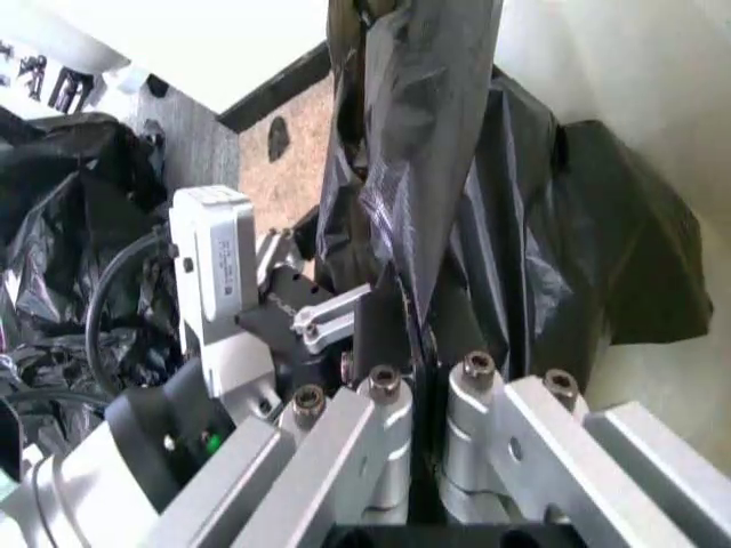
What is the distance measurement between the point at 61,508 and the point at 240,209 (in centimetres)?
11.6

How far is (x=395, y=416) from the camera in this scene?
0.275 feet

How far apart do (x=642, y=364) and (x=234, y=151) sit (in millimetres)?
758

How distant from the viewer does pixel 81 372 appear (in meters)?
0.629

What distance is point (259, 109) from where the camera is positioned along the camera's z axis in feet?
2.419

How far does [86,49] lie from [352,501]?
1.154 metres

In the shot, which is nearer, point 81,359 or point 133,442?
point 133,442

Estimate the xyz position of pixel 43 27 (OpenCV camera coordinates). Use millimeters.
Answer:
(-719, -426, 833)

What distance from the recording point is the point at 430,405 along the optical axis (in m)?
0.099

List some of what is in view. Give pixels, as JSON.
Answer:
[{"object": "garbage bag", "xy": [423, 171]}]

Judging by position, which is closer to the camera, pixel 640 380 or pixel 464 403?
pixel 464 403

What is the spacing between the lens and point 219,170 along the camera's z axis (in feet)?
2.727

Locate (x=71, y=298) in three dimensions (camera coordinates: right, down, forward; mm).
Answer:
(-501, 26, 634)

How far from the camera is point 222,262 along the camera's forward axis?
17.2cm

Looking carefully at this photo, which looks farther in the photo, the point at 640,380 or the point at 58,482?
the point at 640,380

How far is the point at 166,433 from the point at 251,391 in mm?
41

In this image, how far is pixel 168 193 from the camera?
948 mm

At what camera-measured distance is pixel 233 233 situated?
0.574ft
